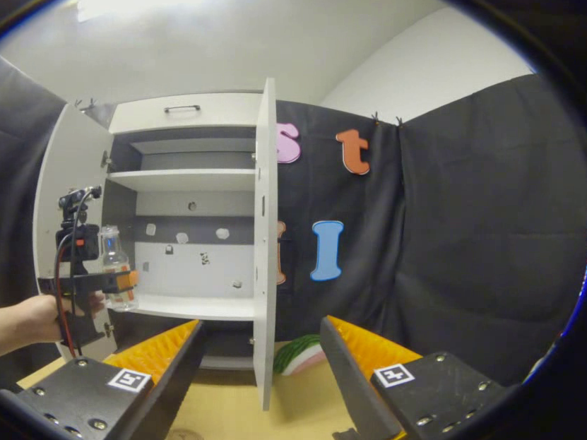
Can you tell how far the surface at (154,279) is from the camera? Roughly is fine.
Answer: 0.71 metres
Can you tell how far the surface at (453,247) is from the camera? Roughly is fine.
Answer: 0.83 metres
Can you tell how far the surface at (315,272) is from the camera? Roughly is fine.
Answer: 0.99 metres
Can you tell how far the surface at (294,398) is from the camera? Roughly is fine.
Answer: 0.53 metres
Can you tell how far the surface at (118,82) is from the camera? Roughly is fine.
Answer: 1.46 metres
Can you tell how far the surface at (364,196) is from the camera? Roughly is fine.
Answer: 1.09 metres
